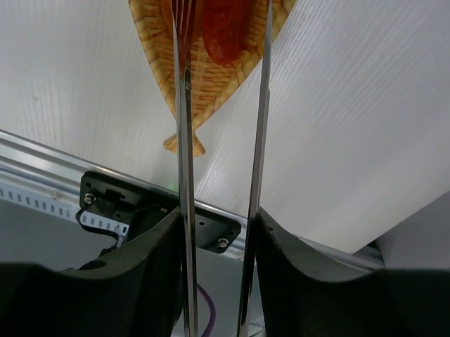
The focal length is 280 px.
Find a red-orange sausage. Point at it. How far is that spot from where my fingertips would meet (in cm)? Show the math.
Where the fingertips would meet: pixel (218, 208), depth ≈ 14.9 cm
Red-orange sausage: pixel (226, 17), depth ≈ 16.1 cm
Ahead = object depth - fingertip depth = 16.1 - 14.9 = 1.2 cm
Right of the fingertips ≈ 0.4 cm
Down from the fingertips ≈ -11.1 cm
Straight-line distance = √(ahead² + right² + down²) = √(1.2² + 0.4² + (-11.1)²) = 11.2 cm
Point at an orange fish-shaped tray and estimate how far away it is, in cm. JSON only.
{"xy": [214, 82], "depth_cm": 19.8}
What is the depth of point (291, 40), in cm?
19.7
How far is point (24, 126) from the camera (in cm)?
28.0
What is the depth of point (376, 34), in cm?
18.8
